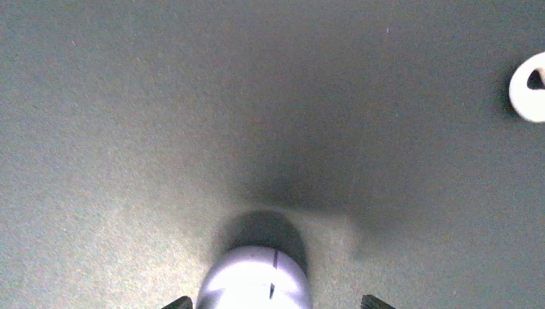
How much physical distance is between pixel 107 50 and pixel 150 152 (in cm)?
4.8

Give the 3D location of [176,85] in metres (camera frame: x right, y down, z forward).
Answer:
(-0.040, -0.030, 0.121)

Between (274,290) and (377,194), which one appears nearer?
(274,290)

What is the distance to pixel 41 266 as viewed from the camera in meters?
0.129

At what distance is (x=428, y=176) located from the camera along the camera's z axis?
0.409 ft

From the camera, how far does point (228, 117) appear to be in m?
0.122

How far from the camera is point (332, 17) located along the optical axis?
4.65 inches

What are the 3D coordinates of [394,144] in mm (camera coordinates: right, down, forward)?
(56, -5, 123)

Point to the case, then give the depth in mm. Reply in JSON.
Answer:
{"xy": [254, 277], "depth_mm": 102}

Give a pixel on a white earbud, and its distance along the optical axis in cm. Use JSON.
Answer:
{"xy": [528, 87], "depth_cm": 11.7}

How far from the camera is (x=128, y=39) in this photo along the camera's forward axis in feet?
0.391

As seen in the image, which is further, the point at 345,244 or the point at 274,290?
the point at 345,244

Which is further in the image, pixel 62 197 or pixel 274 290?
pixel 62 197

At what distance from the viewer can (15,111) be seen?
12.2 centimetres

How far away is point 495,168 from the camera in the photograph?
12.5 centimetres

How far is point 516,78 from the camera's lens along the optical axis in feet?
0.384

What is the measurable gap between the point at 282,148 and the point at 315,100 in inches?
1.00

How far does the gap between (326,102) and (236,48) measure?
4.5 centimetres

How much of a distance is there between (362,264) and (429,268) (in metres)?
0.032
